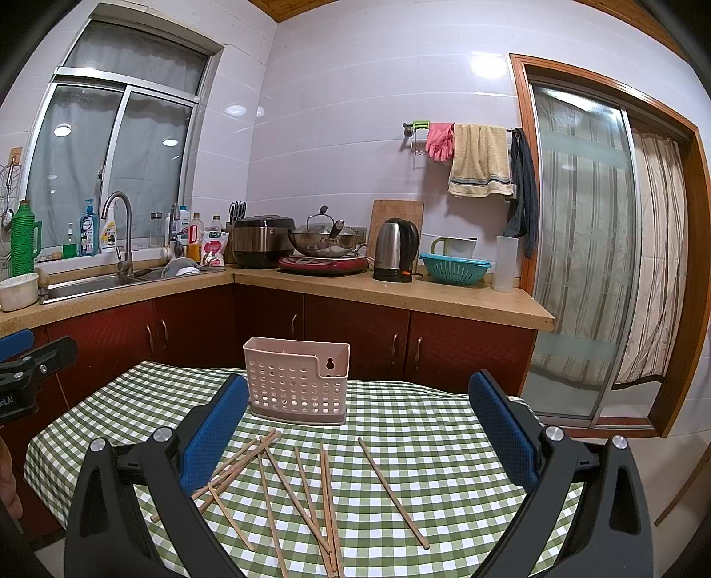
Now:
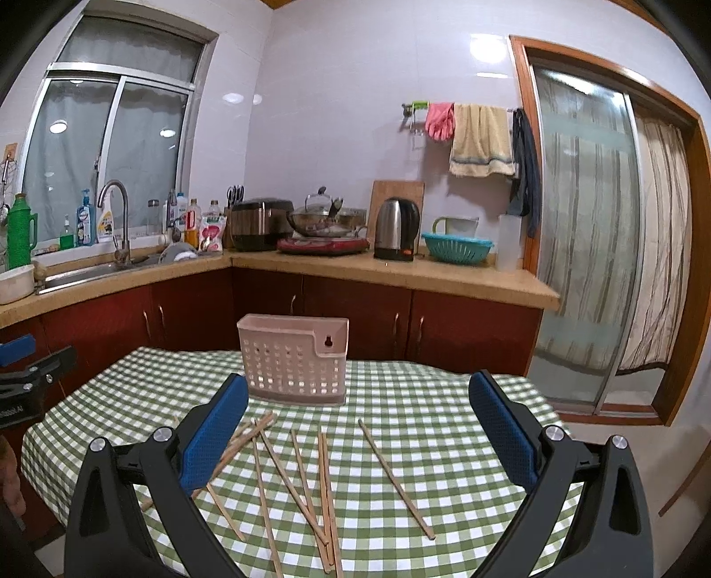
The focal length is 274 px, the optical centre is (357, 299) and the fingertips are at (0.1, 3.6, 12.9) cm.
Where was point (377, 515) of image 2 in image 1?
[376, 527]
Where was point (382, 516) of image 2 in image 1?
[381, 528]
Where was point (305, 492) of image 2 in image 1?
[309, 505]
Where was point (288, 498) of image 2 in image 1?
[293, 511]
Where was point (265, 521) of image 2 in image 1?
[272, 532]
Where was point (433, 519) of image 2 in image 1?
[428, 530]
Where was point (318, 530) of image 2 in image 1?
[321, 540]
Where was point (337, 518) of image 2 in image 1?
[339, 529]
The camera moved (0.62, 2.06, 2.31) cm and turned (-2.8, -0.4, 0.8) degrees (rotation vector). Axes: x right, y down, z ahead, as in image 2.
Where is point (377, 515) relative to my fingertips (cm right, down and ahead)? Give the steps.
Same point in image 1: (376, 527)
Lens distortion: too large to triangulate
Depth ≈ 24.4 cm
Right of the camera ≈ 2.2 cm
Down from the camera ≈ 25.2 cm
Offset = (right, down, depth) - fingertips = (2.2, 25.2, 24.4) - (0.1, 3.6, 12.9) = (2.1, 21.6, 11.5) cm
Would the fingertips close on that exact spot? no
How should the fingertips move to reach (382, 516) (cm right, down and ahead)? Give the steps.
Same point in image 1: (381, 528)
Lens distortion: too large to triangulate
Depth ≈ 24.3 cm
Right of the camera ≈ 2.9 cm
Down from the camera ≈ 25.3 cm
Offset = (right, down, depth) - fingertips = (2.9, 25.3, 24.3) - (0.1, 3.6, 12.9) = (2.8, 21.7, 11.4) cm
Would the fingertips close on that exact spot? no
